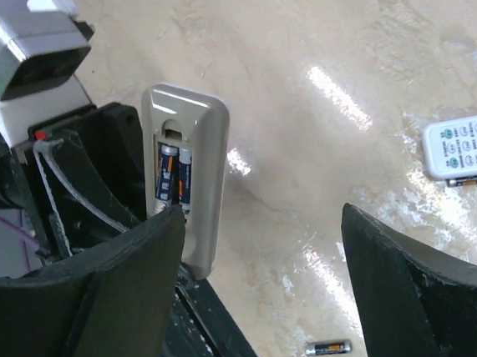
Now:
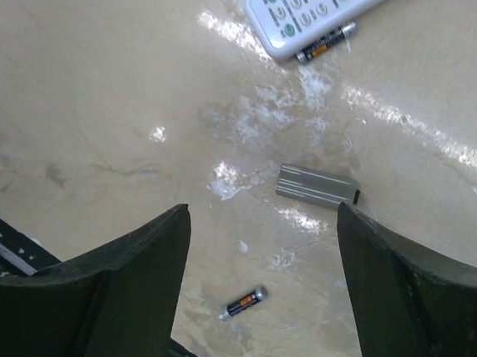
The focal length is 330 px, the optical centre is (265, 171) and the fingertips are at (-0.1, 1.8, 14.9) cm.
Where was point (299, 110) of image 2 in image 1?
[433, 219]
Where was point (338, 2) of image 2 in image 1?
out of view
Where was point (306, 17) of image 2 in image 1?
[471, 159]
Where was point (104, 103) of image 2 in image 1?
[276, 151]
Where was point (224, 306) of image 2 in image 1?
[311, 344]
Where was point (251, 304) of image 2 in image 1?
[337, 352]
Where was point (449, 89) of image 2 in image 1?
out of view
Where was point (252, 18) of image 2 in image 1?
[426, 142]
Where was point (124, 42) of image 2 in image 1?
[311, 114]
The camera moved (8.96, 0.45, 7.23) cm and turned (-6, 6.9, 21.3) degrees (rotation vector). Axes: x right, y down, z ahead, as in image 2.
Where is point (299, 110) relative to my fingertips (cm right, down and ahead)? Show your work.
In image 1: (433, 219)
Lens distortion: small
With the camera's turn undone = (433, 219) rotated by (6, -6.9, -21.3) degrees = (386, 130)
Disparity in x = 386 - 299 = 87 px
Pixels from centre = 386 - 265 = 121 px
Depth = (focal length · move right - pixels from centre · move ahead) / disparity = (330 · 8.96 - 121 · 7.23) / 87 = (2956.8 - 874.83) / 87 = 2081.97 / 87 = 23.9 cm
Right of the camera = (x - centre x) · depth / focal length = (299 - 265) · 23.9 / 330 = 2.5 cm
Down from the camera = (y - centre y) · depth / focal length = (110 - 171) · 23.9 / 330 = -4.4 cm
Offset = (right, down, depth) - fingertips = (2.5, -4.4, 23.9) - (-0.1, 1.8, 14.9) = (2.6, -6.2, 9.0) cm
Is that point where the fingertips would close? no
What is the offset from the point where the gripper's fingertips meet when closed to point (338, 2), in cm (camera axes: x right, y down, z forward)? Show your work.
In image 1: out of view, so can't triangulate
Estimated depth ≈ 20.0 cm
Right of the camera ≈ 4.5 cm
Down from the camera ≈ -10.4 cm
Offset = (right, down, depth) - fingertips = (4.5, -10.4, 20.0) - (-0.1, 1.8, 14.9) = (4.6, -12.2, 5.1) cm
Is that point where the fingertips would close? no
